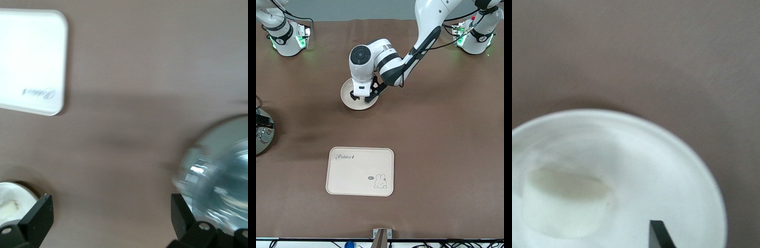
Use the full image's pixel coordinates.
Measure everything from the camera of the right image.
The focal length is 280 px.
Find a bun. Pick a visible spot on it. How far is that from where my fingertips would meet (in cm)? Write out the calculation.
Where the fingertips would meet: at (577, 240), depth ≈ 16.4 cm
Bun: at (567, 203), depth ≈ 20.7 cm
Ahead = object depth - fingertip depth = 20.7 - 16.4 = 4.3 cm
Right of the fingertips ≈ -1.0 cm
Down from the fingertips ≈ -1.1 cm
Total distance = sqrt(ahead^2 + right^2 + down^2) = sqrt(4.3^2 + (-1.0)^2 + (-1.1)^2) = 4.5 cm
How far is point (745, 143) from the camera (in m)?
0.202
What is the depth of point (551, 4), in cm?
18.4
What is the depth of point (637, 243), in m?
0.226
